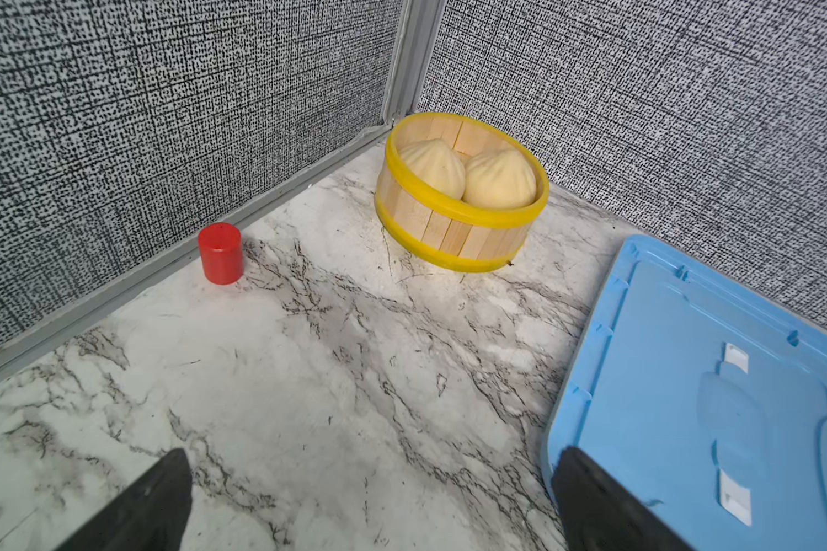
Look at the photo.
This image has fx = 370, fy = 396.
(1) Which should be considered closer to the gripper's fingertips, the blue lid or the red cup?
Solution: red cup
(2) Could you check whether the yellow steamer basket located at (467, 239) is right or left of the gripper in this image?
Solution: right
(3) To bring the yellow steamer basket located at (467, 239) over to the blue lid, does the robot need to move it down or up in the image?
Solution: down
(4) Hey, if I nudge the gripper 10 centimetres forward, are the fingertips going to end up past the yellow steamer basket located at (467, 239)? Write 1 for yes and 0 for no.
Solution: 0
